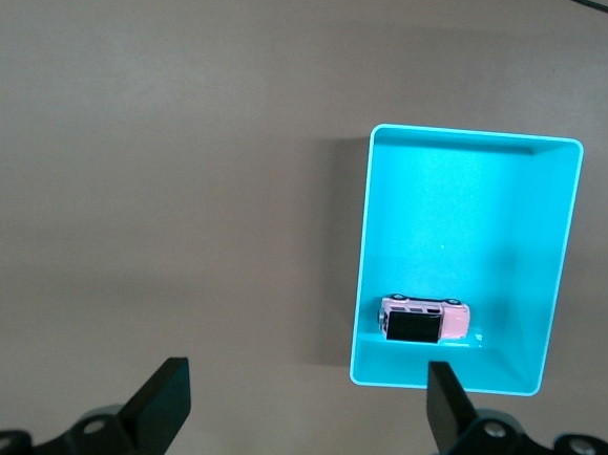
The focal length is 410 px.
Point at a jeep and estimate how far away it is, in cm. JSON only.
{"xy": [424, 319], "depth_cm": 52.7}
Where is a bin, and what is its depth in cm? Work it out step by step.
Location: (556, 263)
Endpoints: (360, 252), (562, 270)
Size in pixels = sqrt((562 - 360)**2 + (270 - 252)**2) = 203 px
Real size ~ 25.5 cm
Depth = focal length * real size / size in pixels = 410 * 25.5 / 203 = 51.5 cm
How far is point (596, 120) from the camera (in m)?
0.54
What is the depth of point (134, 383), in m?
0.61
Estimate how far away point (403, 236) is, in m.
0.57
